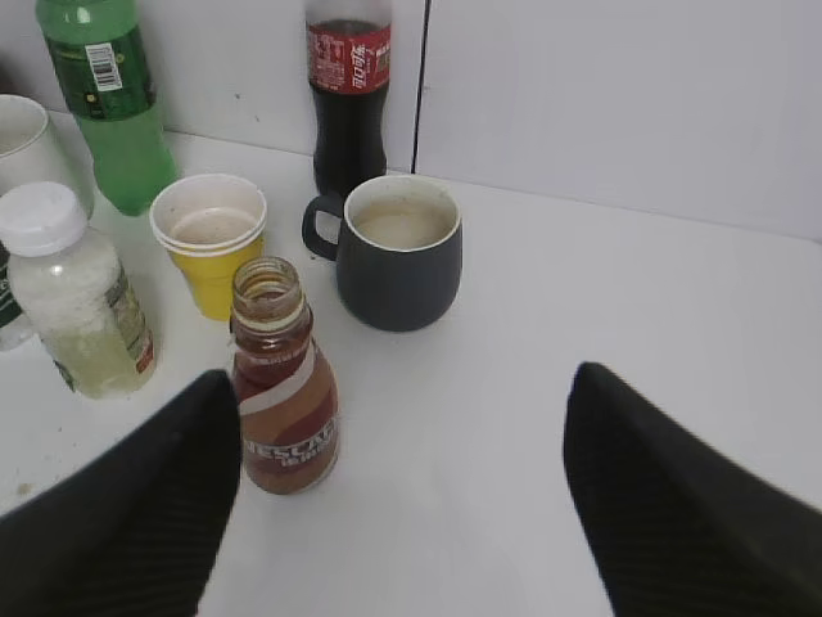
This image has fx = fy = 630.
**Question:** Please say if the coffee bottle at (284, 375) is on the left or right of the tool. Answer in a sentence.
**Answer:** Relative to the gripper, the coffee bottle at (284, 375) is on the left.

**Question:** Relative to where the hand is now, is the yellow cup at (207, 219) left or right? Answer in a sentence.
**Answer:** Aligning the TCP with the yellow cup at (207, 219) requires a shift to the left.

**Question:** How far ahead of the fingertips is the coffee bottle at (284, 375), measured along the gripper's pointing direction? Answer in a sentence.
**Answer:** Along where the gripper points, the separation between its tips and the coffee bottle at (284, 375) is 0.146m.

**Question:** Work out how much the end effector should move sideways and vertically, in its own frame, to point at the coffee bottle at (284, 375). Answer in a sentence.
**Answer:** The alignment correction needed for the coffee bottle at (284, 375) in the end effector's frame is 0.054m left and 0.083m down.

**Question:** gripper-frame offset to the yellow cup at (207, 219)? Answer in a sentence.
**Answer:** In the end effector's own frame, reaching the yellow cup at (207, 219) takes a move of 0.130m left, 0.063m down and 0.313m forward.

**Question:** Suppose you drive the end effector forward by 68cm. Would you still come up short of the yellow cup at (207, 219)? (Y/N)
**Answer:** N

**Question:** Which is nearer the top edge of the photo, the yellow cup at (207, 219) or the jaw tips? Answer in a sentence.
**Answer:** The yellow cup at (207, 219) is closer to the top edge than the jaw tips.

